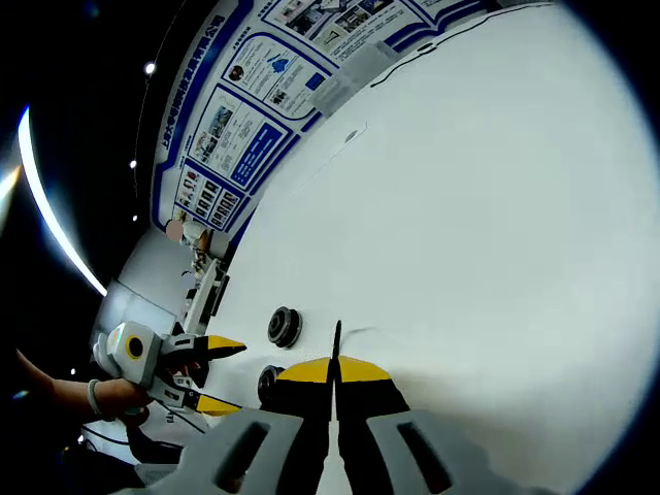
Prompt: For pixel (246,162) and pixel (221,106), how much farther from the camera is the first? Give it in m.
Response: about 0.63 m

Prompt: distance from camera to pixel (221,116)? Give it in m.
Response: about 1.82 m

Prompt: Which would the camera see as farther away: pixel (420,274) or pixel (245,212)?
Response: pixel (245,212)

Prompt: Which of pixel (252,356) or pixel (206,371) is the shorter distance from the camera?
Response: pixel (252,356)

Prompt: How far is pixel (252,356) away from pixel (246,162)? Give it in m.
Response: about 2.63 m

